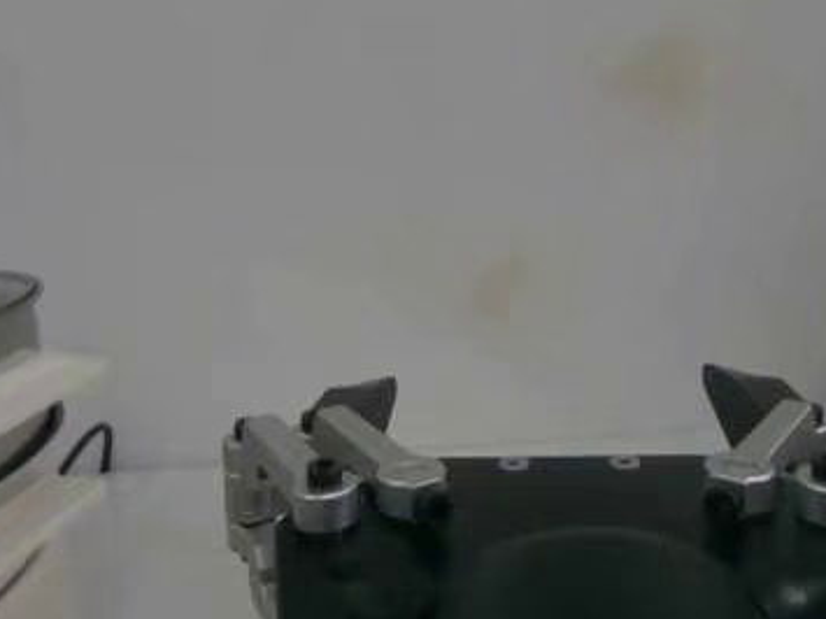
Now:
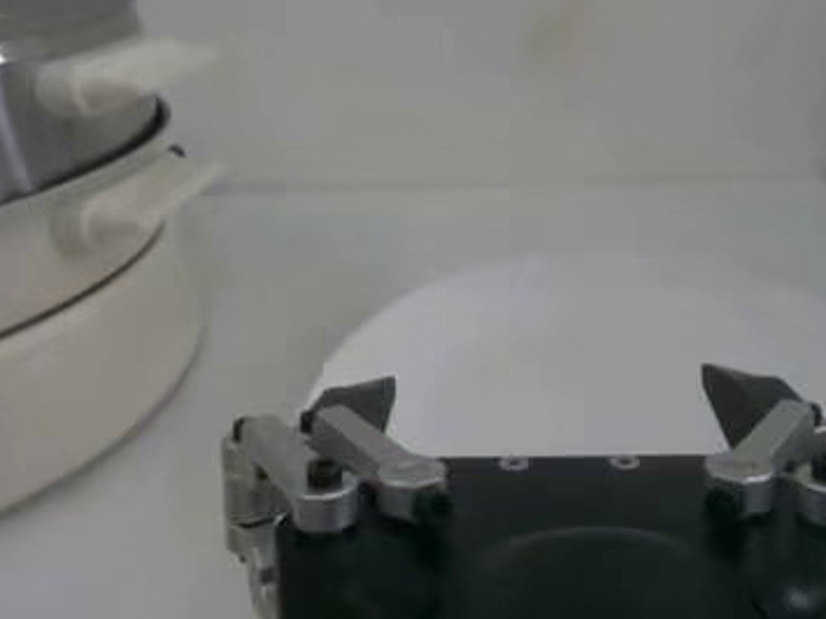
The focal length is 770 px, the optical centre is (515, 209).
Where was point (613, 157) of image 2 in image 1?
[565, 412]
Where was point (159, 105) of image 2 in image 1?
[51, 413]
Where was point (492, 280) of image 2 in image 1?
hidden
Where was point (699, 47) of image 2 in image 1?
[643, 298]
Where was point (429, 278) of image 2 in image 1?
hidden
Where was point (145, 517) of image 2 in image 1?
out of view
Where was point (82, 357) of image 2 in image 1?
out of view
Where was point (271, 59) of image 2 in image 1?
[212, 327]
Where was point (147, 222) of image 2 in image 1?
out of view
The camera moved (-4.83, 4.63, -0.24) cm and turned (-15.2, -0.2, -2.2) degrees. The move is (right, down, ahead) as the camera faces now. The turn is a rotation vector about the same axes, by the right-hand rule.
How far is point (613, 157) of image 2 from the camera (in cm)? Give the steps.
Match in image 1: (565, 412)
Lens distortion: small
With the camera's turn undone = (565, 412) rotated by (15.2, 0.2, 2.2) degrees = (562, 205)
Disparity in x = 562 - 613 = -51 px
Pixels from centre = 562 - 515 = 47 px
Depth = (focal length * move right - pixels from centre * move ahead) / disparity = (770 * (-4.83) - 47 * (-0.24)) / (-51) = (-3719.1 - (-11.28)) / (-51) = -3707.82 / (-51) = 72.7 cm
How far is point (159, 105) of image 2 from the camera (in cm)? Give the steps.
Match in image 1: (51, 413)
Lens distortion: small
With the camera's turn undone = (51, 413) rotated by (15.2, 0.2, 2.2) degrees = (65, 187)
Disparity in x = 65 - 159 = -94 px
Pixels from centre = 65 - 515 = -450 px
Depth = (focal length * move right - pixels from centre * move ahead) / disparity = (770 * (-4.83) - (-450) * (-0.24)) / (-94) = (-3719.1 - 108) / (-94) = -3827.1 / (-94) = 40.7 cm
